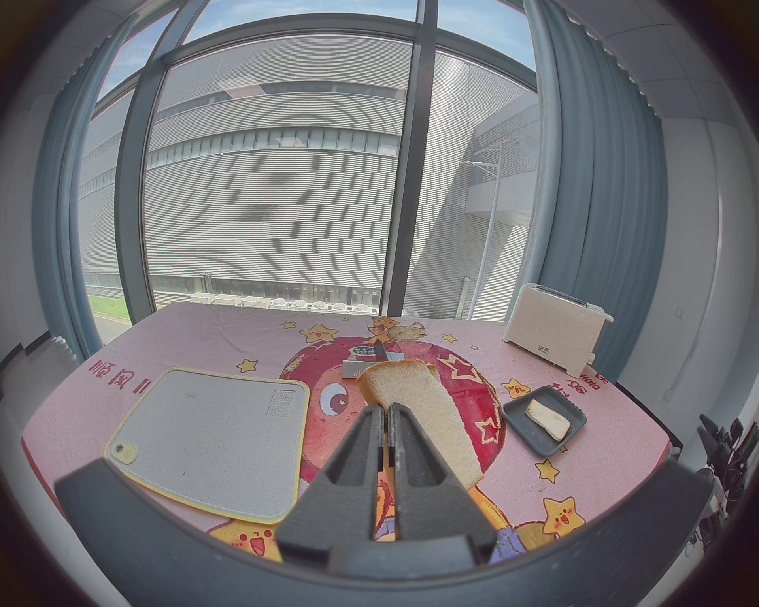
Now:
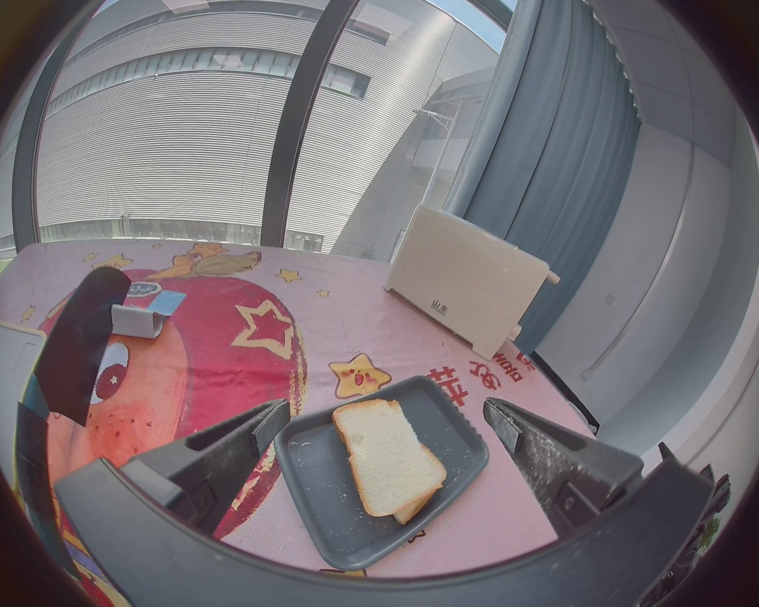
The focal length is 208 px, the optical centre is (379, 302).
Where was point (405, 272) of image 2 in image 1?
[517, 329]
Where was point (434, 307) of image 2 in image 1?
[540, 349]
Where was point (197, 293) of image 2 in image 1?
[407, 352]
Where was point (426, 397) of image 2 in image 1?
[549, 397]
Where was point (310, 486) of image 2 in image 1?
[519, 430]
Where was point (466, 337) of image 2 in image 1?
[562, 365]
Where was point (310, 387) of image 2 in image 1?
[498, 394]
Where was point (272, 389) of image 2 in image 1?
[484, 396]
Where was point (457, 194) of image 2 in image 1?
[532, 257]
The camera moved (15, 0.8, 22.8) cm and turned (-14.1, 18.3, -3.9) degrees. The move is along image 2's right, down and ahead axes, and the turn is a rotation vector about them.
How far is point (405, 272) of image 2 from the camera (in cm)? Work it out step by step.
In image 1: (517, 329)
Lens distortion: too large to triangulate
Estimated depth ≈ 34.7 cm
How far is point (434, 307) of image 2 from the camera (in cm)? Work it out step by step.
In image 1: (540, 349)
Lens distortion: too large to triangulate
Estimated depth ≈ 32.6 cm
